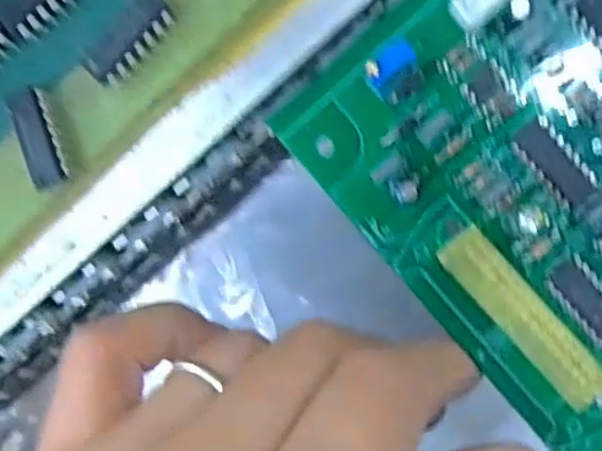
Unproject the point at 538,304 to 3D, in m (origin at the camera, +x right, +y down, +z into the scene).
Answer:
(0.049, 0.016, 0.151)

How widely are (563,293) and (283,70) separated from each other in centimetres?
7.1

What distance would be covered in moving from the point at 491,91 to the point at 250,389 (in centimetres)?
7.5

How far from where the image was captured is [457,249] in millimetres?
152

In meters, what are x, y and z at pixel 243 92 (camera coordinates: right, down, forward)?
(-0.011, -0.026, 0.149)

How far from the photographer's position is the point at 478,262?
5.97 inches

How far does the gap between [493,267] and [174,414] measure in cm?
6.9

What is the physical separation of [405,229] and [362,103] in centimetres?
2.7

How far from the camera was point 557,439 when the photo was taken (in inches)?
5.94

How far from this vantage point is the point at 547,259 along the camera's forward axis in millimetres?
149

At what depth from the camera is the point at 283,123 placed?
0.153m

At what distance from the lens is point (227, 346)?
15.0 centimetres

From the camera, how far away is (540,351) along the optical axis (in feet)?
0.495

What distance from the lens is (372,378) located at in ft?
0.424

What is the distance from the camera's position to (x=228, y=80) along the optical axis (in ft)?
0.490

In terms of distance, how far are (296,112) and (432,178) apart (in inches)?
1.22

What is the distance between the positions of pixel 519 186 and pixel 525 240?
0.43 inches

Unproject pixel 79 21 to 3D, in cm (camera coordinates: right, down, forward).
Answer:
(-4.1, -3.8, 14.0)
